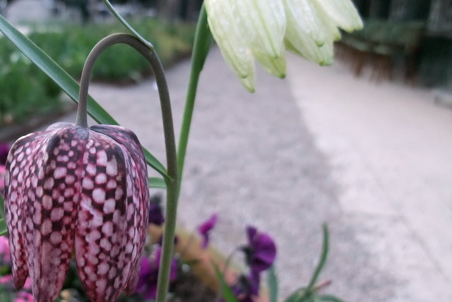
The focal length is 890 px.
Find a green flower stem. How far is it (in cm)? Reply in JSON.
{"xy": [193, 86], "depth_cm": 21.6}
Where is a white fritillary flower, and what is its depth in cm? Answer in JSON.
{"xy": [276, 14], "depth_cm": 20.3}
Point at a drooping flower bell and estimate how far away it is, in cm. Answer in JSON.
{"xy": [77, 211], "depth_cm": 18.6}
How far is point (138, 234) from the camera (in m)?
0.191
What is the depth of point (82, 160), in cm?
18.5
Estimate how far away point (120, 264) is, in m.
0.188
